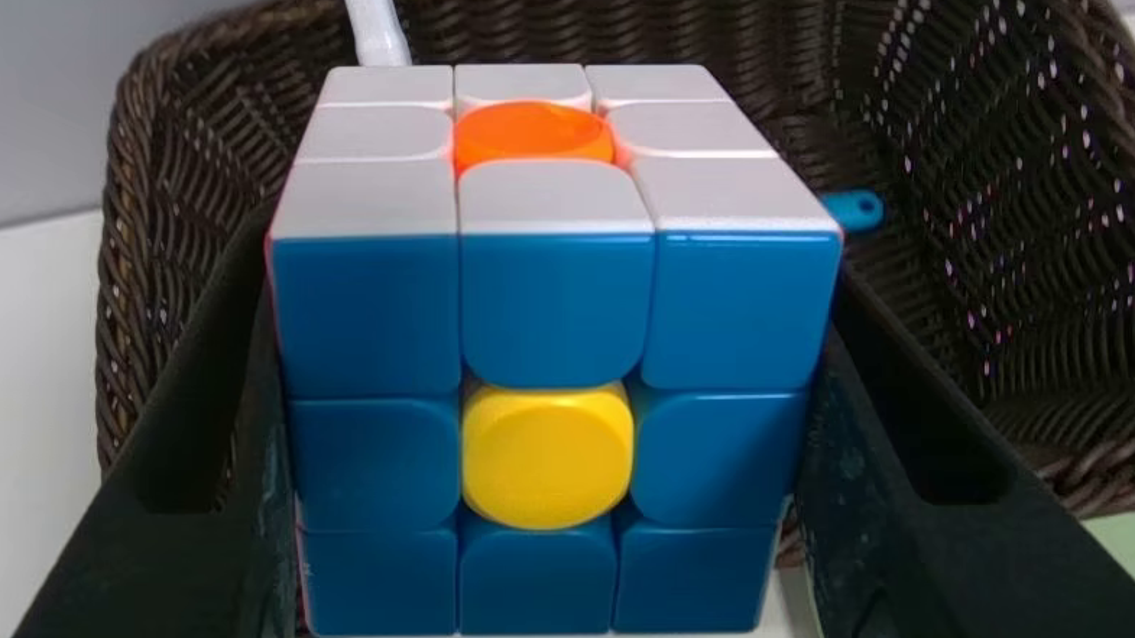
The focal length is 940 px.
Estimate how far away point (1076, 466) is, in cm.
21.5
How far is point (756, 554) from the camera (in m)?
0.12
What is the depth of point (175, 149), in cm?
31.4
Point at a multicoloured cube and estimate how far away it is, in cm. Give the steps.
Pixel: (557, 245)
Opposite edges: (281, 352), (818, 345)
Size in the image = sqrt((818 - 281)^2 + (352 - 345)^2) = 537 px
True size ≈ 6.0 cm
Distance = focal length * true size / size in the image = 940 * 6.0 / 537 = 10.5 cm
